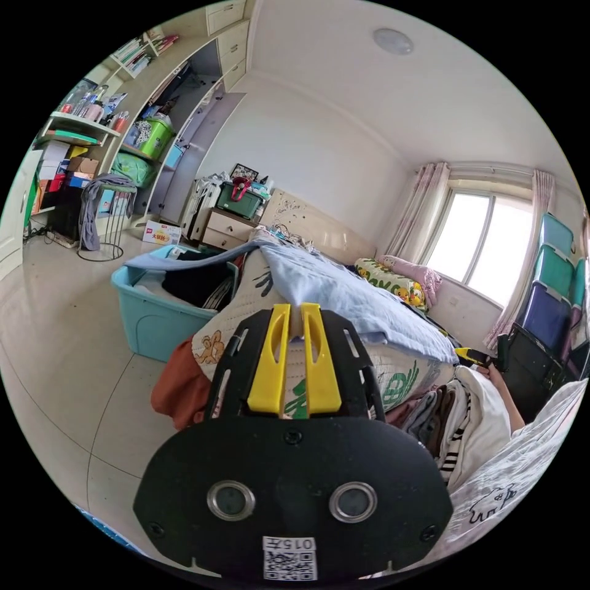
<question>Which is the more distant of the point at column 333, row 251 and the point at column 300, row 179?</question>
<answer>the point at column 333, row 251</answer>
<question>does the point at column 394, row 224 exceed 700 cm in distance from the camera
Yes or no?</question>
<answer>no</answer>
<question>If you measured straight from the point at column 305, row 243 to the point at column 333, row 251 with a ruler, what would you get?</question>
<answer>97 cm</answer>
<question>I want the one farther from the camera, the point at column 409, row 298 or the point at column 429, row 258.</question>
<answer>the point at column 429, row 258</answer>
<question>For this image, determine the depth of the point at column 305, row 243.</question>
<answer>271 cm</answer>
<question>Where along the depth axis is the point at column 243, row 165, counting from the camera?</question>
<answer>242 cm</answer>
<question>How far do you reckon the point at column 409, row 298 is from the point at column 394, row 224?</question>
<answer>214 cm</answer>
